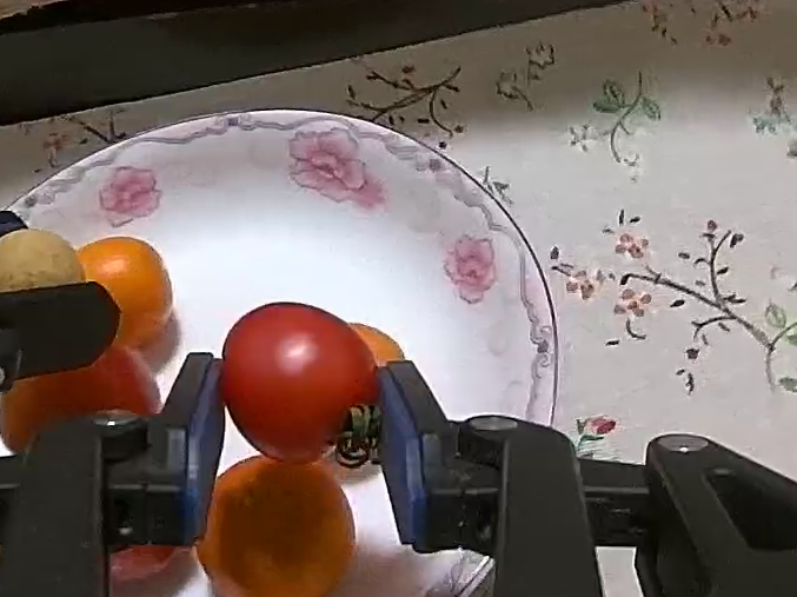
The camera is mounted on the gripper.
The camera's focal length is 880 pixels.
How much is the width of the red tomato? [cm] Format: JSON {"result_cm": 2.4}
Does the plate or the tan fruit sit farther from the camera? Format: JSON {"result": "plate"}
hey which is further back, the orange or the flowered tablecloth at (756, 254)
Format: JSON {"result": "flowered tablecloth"}
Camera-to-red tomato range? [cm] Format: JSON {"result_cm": 13.2}
